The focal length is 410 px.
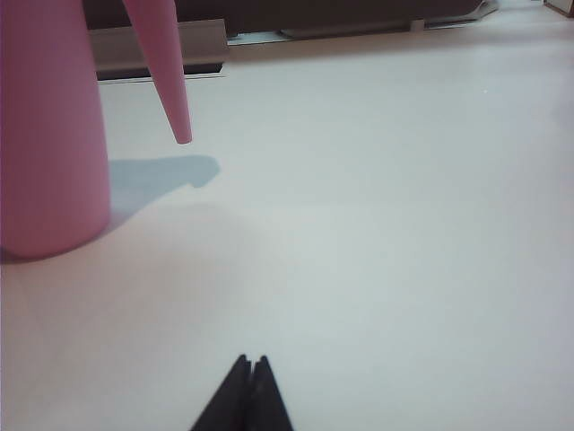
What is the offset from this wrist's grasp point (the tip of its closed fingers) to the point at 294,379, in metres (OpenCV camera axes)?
(0.010, 0.051, 0.123)

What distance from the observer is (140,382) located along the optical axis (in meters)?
0.226

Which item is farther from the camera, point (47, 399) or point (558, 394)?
point (47, 399)

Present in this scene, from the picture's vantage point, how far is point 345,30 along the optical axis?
28.46 inches

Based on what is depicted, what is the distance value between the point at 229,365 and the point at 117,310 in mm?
92

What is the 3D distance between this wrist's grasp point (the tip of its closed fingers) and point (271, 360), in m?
0.141

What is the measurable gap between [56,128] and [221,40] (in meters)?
0.495

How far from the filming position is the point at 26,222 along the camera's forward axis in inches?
11.33

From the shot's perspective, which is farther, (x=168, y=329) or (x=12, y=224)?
(x=12, y=224)

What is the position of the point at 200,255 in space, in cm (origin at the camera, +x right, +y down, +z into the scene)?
(-6.8, 3.1, 30.4)

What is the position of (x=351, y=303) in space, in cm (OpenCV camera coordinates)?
(3.7, 5.6, 25.6)

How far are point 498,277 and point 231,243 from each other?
18.5 centimetres

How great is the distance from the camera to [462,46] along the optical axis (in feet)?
2.079

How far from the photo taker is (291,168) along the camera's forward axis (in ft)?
1.286

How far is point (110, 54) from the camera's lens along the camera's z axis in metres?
0.717

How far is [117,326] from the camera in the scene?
258 mm

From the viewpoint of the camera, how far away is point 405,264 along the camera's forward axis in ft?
0.913

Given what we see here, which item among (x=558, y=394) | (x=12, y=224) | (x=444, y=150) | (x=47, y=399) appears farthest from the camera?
(x=444, y=150)

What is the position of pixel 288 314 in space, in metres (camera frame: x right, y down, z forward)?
(-0.002, 0.062, 0.253)

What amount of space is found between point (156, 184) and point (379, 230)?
0.215 metres

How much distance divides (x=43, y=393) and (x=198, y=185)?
206 mm

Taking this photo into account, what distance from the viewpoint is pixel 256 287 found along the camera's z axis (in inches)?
10.77

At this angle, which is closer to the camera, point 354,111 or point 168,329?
point 168,329

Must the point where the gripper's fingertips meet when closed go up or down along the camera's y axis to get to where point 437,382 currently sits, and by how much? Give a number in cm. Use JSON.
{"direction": "down", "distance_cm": 5.0}

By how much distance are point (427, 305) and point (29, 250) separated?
289mm

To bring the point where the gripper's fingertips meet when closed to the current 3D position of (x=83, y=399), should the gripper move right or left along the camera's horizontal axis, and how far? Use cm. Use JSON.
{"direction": "left", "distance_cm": 10.3}

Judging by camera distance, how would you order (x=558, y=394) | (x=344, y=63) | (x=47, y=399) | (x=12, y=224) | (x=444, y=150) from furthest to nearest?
(x=344, y=63) → (x=444, y=150) → (x=12, y=224) → (x=47, y=399) → (x=558, y=394)
